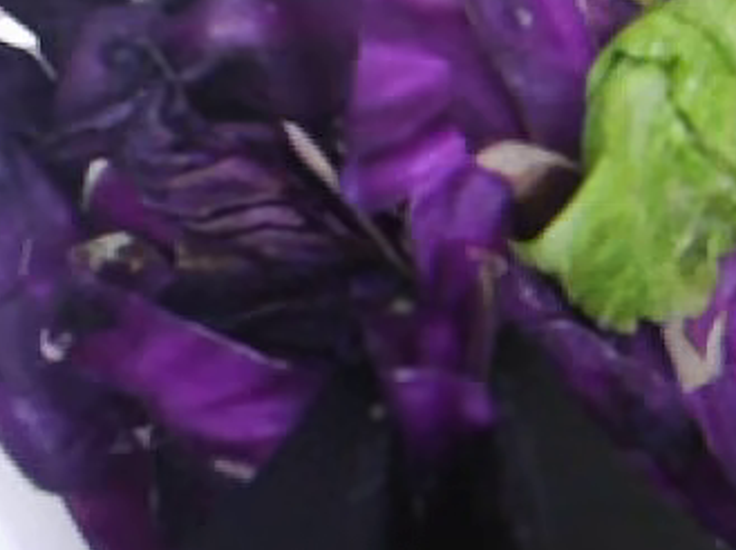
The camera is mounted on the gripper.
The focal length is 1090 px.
- In this picture, how far from the camera is the purple cabbage located at (227, 179) (centimetres)?
= 12.7
- What's the distance between the surface at (121, 381) and the purple cabbage located at (227, 179) (centimetres)?
= 2.5
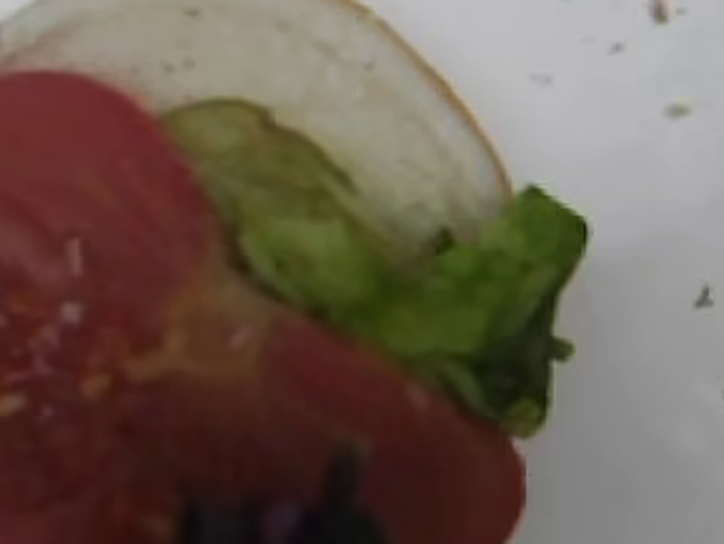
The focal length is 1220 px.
- In this picture, how far from the camera is the cabbage located at (499, 297) (centimetres)?
= 14.6
- What's the distance between the cabbage located at (499, 297) and the tomato slice located at (13, 339) (centimetres)?
= 5.8
